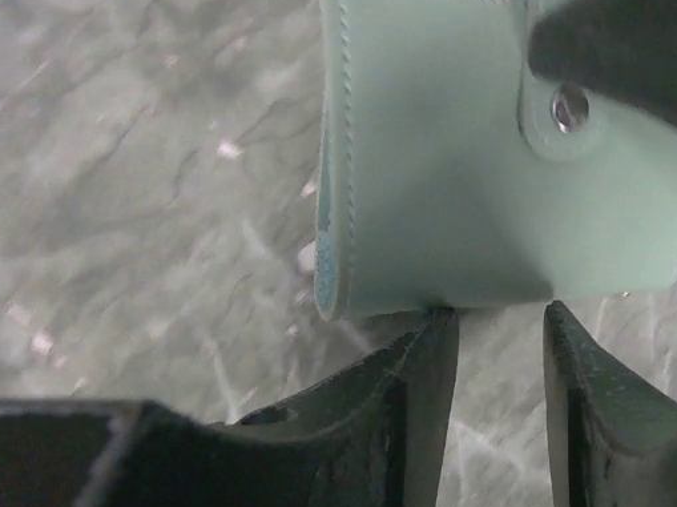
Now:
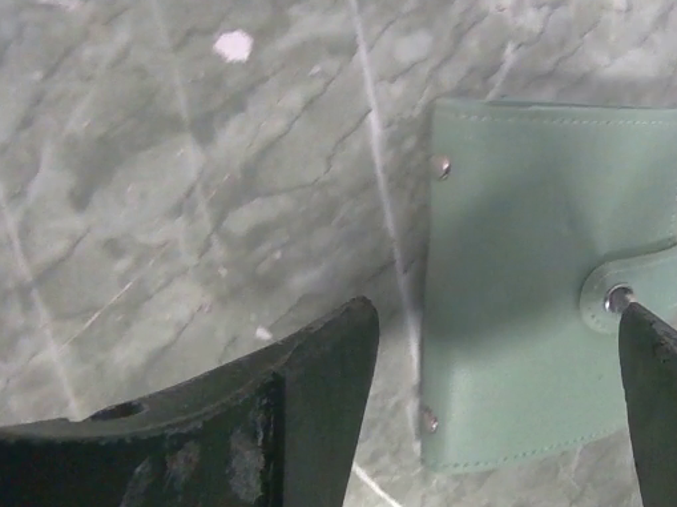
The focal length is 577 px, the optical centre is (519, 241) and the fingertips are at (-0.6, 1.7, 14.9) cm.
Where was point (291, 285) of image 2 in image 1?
[260, 86]
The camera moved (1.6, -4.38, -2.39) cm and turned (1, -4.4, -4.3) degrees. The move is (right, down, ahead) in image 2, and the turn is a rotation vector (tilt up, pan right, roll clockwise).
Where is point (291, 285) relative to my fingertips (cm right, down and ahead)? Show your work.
Match in image 1: (260, 86)
Lens distortion: small
Without the rotation = (260, 86) rotated by (-1, 4.4, 4.3) degrees = (324, 85)
Shift in y = 85 - 285 = -200 px
Pixels from centre = 85 - 241 = -156 px
Depth = (focal length * move down - pixels from centre * move ahead) / shift = (577 * (-4.38) - (-156) * (-2.39)) / (-200) = (-2527.26 - 372.84) / (-200) = -2900.1 / (-200) = 14.5 cm
Right of the camera = (x - centre x) * depth / focal length = (291 - 519) * 14.5 / 577 = -5.7 cm
Down from the camera = (y - centre y) * depth / focal length = (285 - 241) * 14.5 / 577 = 1.1 cm
From the fingertips = (right, down, depth) - fingertips = (-5.7, 1.1, 14.5) - (-0.6, 1.7, 14.9) = (-5.1, -0.6, -0.4) cm
Between the fingers? no
